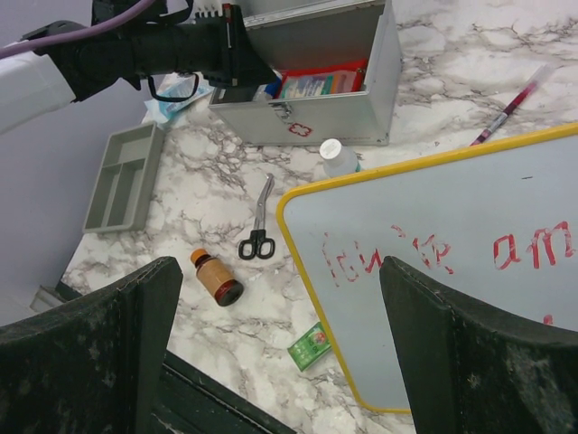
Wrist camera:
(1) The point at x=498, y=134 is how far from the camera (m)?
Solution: 0.457 meters.
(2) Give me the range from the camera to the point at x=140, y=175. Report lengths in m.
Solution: 0.741 meters.
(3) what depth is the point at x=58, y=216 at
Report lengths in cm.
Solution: 75.0 centimeters.
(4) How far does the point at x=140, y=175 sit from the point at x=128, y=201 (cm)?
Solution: 5.8 centimeters.
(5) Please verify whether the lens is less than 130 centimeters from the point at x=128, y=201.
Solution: Yep.
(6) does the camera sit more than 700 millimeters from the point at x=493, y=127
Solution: Nope.
